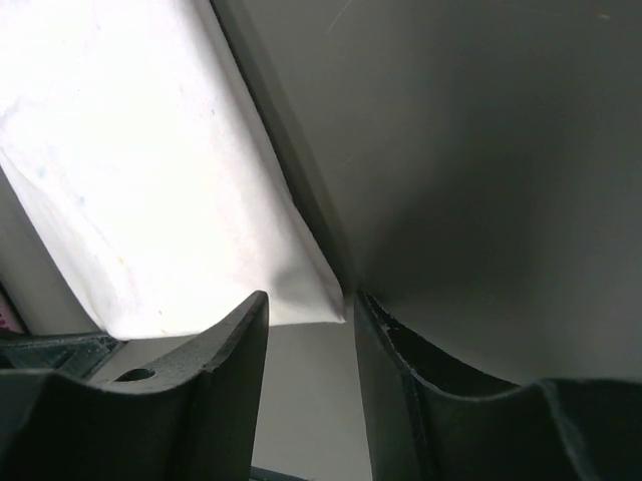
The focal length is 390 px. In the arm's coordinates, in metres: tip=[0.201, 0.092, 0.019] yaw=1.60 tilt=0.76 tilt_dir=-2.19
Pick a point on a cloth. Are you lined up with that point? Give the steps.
Cloth: pixel (138, 162)
Spot straight below the gripper: (318, 291)
Error right in the image ≈ -0.105 m
Error up in the image ≈ 0.035 m
Image right, in the arm's axes = (cos(yaw), sin(yaw)) = (cos(1.60), sin(1.60)) = (-0.029, 1.000)
Image up, in the arm's axes = (-sin(yaw), cos(yaw)) = (-1.000, -0.029)
Move = error right · image right + error up · image up = -0.105 · (-0.029, 1.000) + 0.035 · (-1.000, -0.029) = (-0.032, -0.106) m
New position = tip + move = (0.201, 0.092) + (-0.032, -0.106) = (0.169, -0.014) m
Length of the move = √((-0.032)² + (-0.106)²) = 0.111 m
Lined up (within 0.02 m)? 0.111 ≥ 0.02, so no
